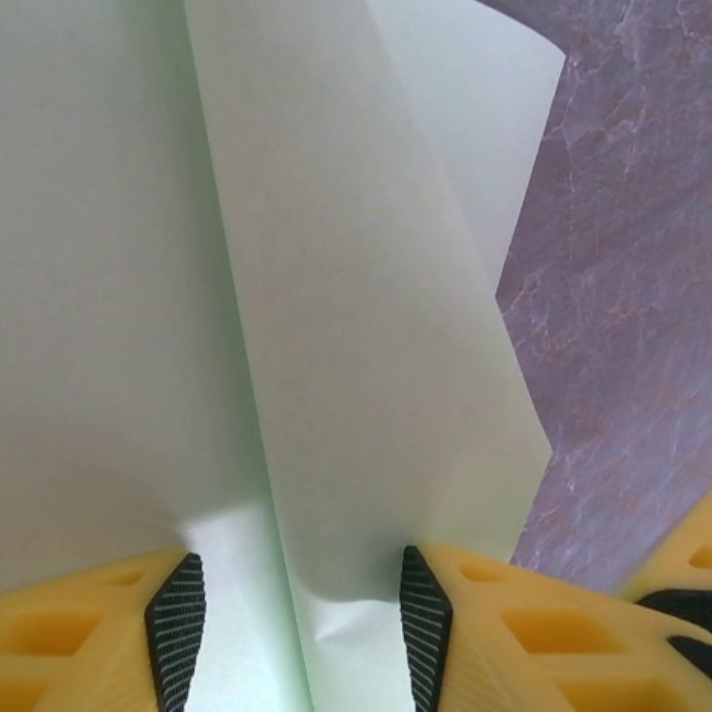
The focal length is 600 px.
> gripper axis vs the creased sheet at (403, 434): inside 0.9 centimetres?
no
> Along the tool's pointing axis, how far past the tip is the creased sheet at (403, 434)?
1.7 centimetres
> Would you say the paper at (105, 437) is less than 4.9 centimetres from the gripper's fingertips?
yes
